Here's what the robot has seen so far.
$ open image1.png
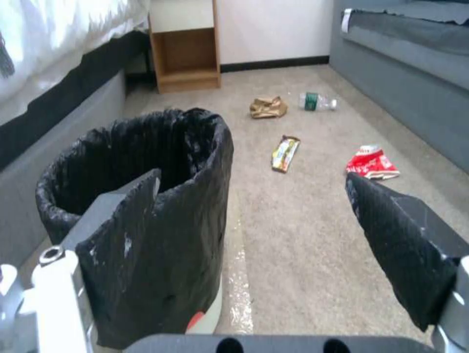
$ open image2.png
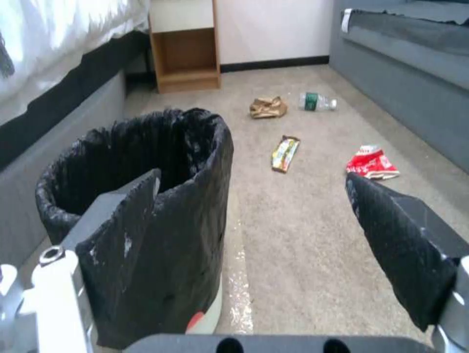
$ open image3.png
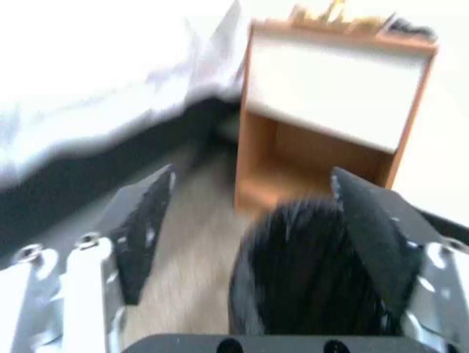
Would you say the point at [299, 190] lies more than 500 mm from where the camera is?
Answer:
Yep
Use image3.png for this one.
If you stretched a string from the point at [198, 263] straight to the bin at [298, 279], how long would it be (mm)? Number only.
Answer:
294
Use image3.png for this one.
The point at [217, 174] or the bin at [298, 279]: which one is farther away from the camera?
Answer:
point at [217, 174]
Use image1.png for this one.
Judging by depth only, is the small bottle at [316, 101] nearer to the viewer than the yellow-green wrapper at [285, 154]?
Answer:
Nope
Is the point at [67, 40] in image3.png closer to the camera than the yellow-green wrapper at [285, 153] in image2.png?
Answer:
Yep
